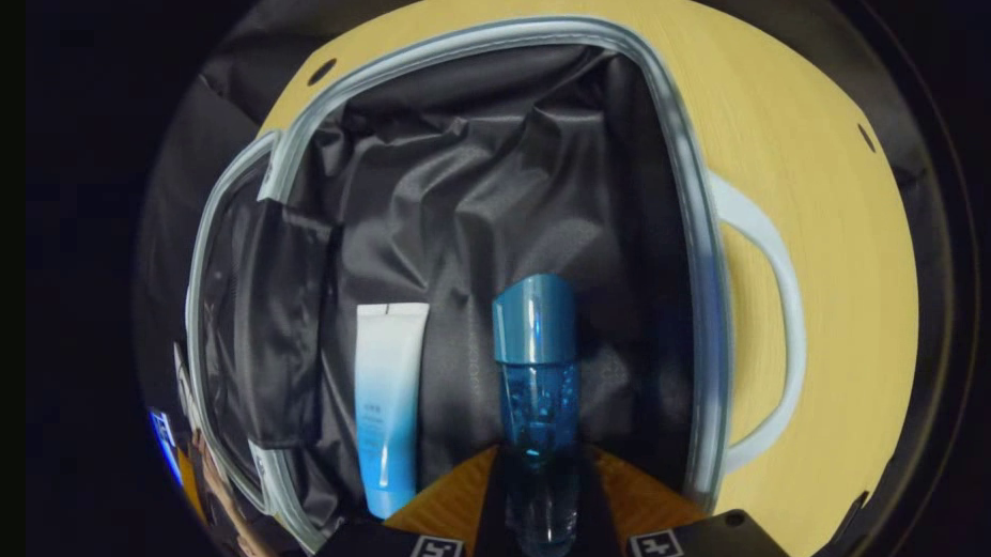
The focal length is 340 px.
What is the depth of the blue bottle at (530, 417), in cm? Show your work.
Physical span ≈ 3.0 cm
Edge pixels: (501, 419), (577, 415)
Apparent span = sqrt((577 - 501)^2 + (419 - 415)^2) = 76 px
Distance = focal length * physical span / apparent span = 340 * 3.0 / 76 = 13.4 cm
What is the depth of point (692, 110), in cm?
19.9
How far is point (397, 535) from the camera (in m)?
0.063
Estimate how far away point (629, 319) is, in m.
0.154
